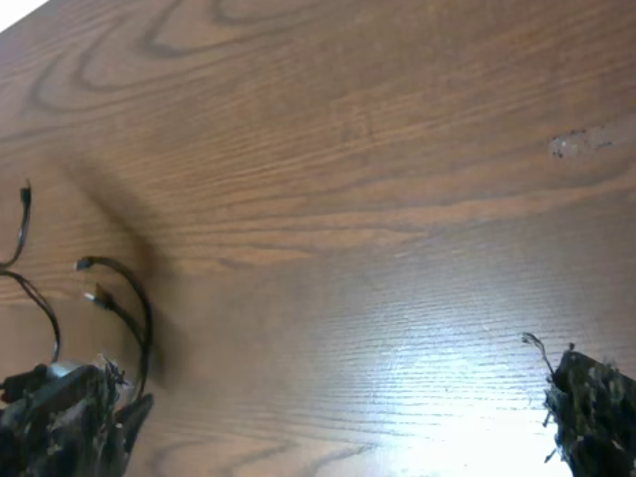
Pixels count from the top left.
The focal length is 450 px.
Q: How far off is the point at (326, 288) from whoever took this picture? I need it in centimetres. Format: JSON
A: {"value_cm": 40.2}
Q: checking depth order, the point at (621, 140) or the point at (95, 44) nearer the camera? Format: JSON
A: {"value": "point at (621, 140)"}
Q: Could you work out the distance between the point at (254, 313) and the point at (95, 44)? I need it in centimetres. Format: JSON
A: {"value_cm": 34.7}
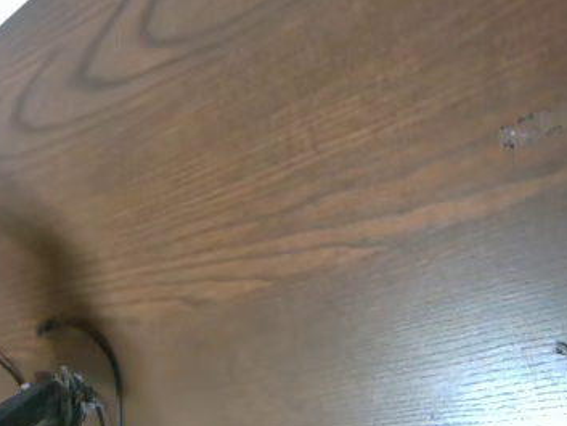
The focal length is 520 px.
Q: How far off is the point at (26, 405) from whoever took this picture? I need it in centimetres. Format: JSON
A: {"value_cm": 8.5}
Q: checking depth order, the point at (44, 362) or the point at (119, 143) nearer the camera? Format: JSON
A: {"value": "point at (119, 143)"}
Q: Could you work out the distance between the point at (495, 171) and the point at (521, 79)? I need it in centimetres. Format: JSON
A: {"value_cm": 5.9}
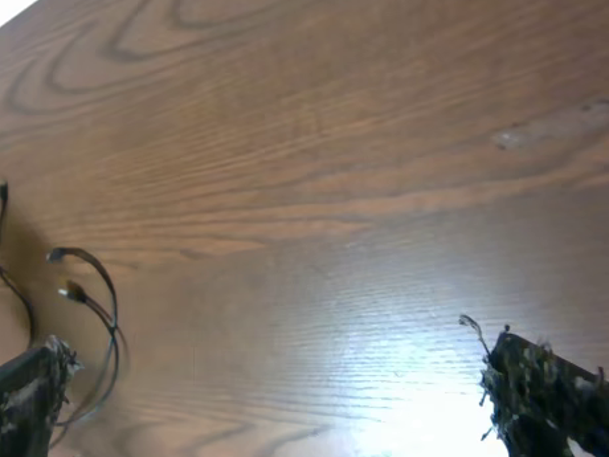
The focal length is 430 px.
Q: How far off is the point at (245, 151) from whoever took this picture? I need it in centimetres. Format: JSON
A: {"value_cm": 40.6}
Q: checking depth order, the point at (562, 40) or the point at (123, 188) nearer the camera? Format: JSON
A: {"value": "point at (562, 40)"}
Q: Could you work out the distance between the point at (340, 247) and the point at (182, 262)? I need it in centimetres. Format: JSON
A: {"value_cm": 17.7}
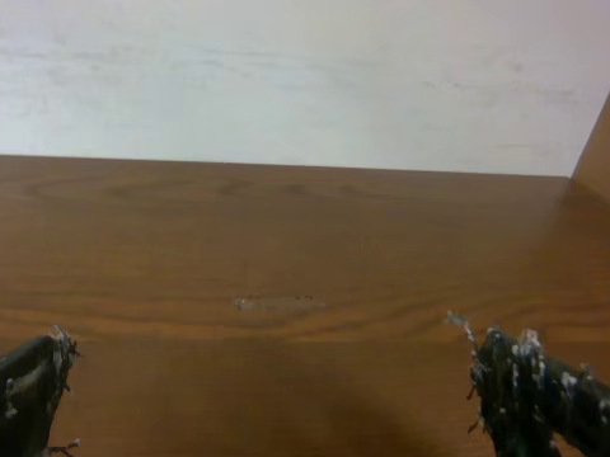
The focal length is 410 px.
Q: How far off is the point at (262, 404) from whoever took this picture? I need it in centimetres. Format: JSON
A: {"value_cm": 27.4}
Q: checking depth order, the point at (150, 401) or the point at (479, 184) nearer the camera? Format: JSON
A: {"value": "point at (150, 401)"}
Q: Could you work out the distance between the point at (43, 168) and the point at (262, 404)? I need it in centimetres. Format: JSON
A: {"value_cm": 45.6}
